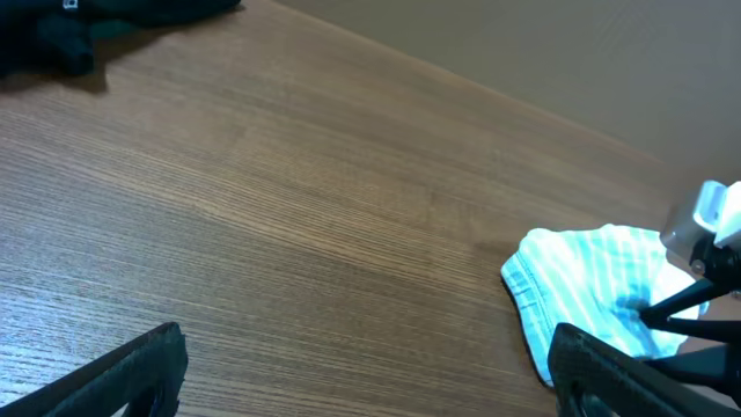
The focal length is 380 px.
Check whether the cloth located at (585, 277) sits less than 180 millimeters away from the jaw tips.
No
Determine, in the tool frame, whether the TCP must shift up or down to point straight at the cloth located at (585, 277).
Down
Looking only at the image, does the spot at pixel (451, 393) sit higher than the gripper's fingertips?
No
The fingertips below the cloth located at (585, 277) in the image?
Yes
